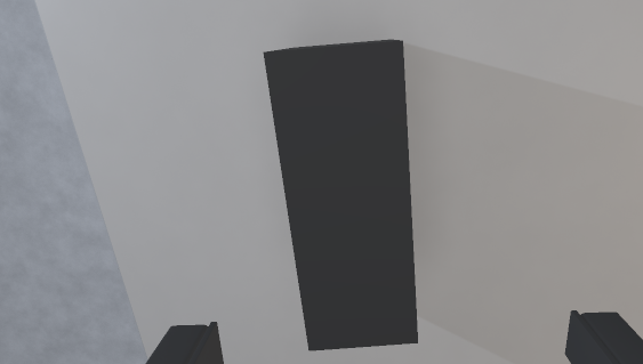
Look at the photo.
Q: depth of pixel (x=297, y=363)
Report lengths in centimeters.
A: About 34.7 centimeters.
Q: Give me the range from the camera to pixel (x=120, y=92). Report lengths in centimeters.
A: About 29.5 centimeters.
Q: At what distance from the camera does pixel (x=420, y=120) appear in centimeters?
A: About 28.2 centimeters.
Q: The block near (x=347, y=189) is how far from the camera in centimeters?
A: About 20.7 centimeters.
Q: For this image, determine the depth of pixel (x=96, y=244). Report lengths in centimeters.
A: About 127.9 centimeters.
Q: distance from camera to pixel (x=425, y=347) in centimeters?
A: About 33.3 centimeters.
